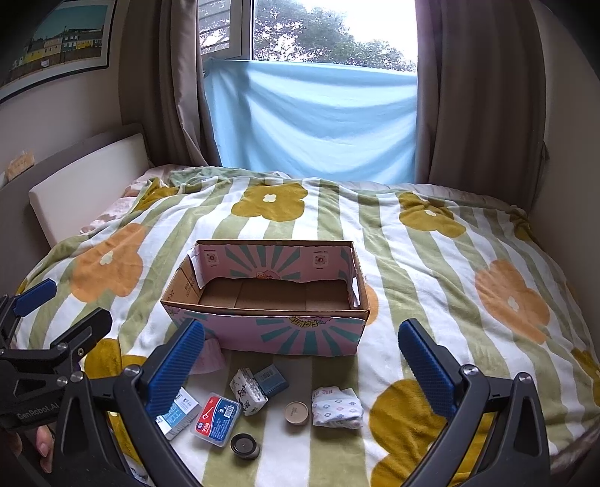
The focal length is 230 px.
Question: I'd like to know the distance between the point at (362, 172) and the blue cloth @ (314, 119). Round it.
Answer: Around 14 inches.

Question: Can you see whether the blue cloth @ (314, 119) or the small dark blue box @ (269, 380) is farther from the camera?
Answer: The blue cloth.

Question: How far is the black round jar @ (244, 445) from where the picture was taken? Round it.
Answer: Around 9 inches.

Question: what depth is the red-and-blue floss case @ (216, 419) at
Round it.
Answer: Around 9 inches.

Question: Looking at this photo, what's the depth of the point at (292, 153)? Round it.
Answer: Around 44 inches.

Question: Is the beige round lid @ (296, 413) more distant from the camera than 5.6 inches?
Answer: Yes.

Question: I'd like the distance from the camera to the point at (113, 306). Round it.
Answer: Around 16 inches.

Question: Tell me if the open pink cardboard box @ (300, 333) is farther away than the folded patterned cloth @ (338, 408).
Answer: Yes.

